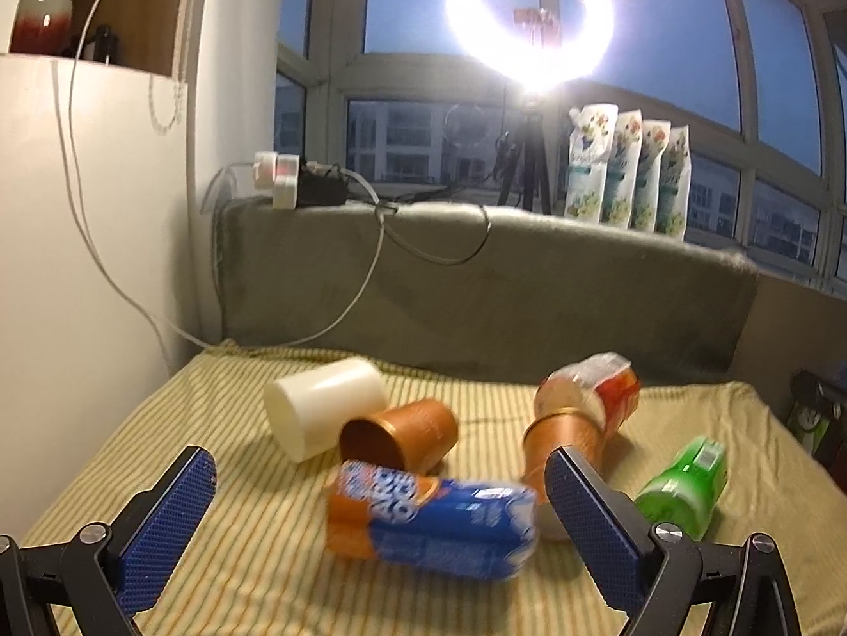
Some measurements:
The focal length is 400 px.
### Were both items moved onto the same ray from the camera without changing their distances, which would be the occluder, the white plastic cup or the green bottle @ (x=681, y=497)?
the green bottle

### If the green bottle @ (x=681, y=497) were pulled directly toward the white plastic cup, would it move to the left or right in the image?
left

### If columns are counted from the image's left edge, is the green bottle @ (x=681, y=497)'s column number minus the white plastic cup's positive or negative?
positive

